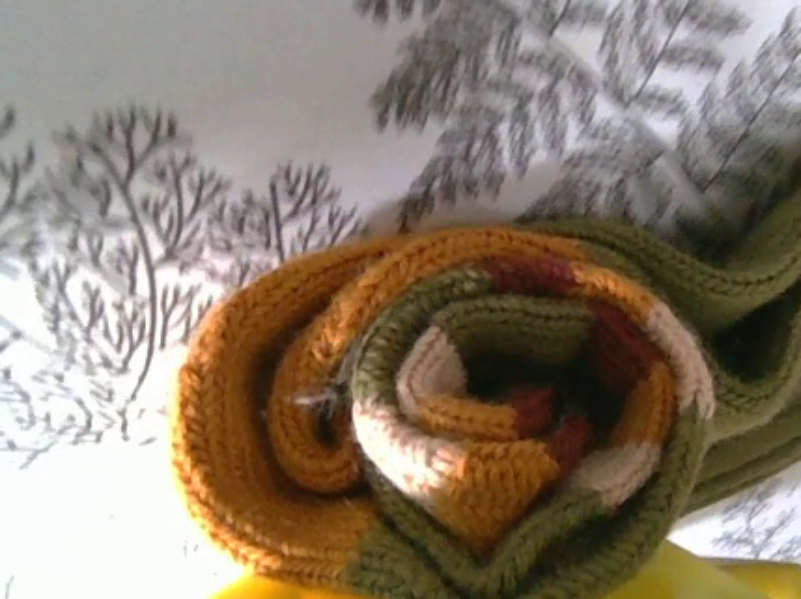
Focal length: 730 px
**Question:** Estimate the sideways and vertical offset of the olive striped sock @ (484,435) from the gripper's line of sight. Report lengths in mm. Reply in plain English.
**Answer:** 1 mm to the left and 28 mm up in the gripper frame.

